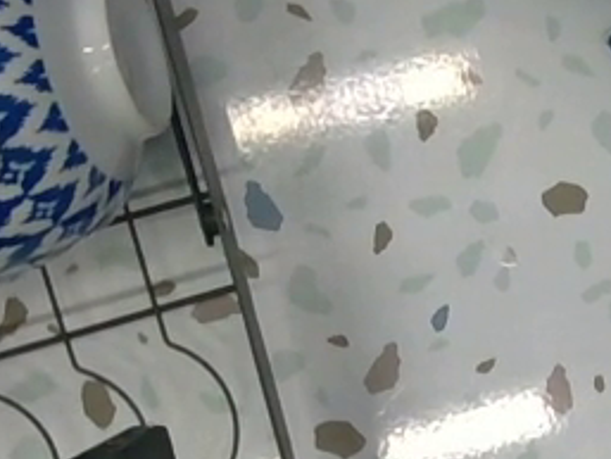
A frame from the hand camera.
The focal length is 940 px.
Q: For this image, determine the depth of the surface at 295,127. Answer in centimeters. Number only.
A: 38.1
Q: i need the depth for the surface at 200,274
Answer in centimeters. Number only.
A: 38.4
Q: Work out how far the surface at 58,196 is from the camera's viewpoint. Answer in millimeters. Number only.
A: 270
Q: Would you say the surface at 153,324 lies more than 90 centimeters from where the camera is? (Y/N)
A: N.
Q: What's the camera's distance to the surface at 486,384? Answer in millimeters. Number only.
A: 382
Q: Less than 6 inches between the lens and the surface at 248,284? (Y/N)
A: N.
